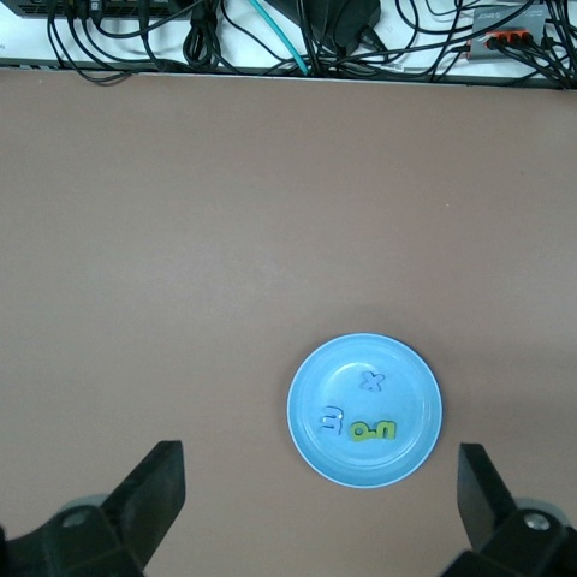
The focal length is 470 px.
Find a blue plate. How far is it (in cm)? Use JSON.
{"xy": [363, 402], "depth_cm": 62.2}
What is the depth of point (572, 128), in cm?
63.4
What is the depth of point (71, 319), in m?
0.649
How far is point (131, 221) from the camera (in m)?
0.652
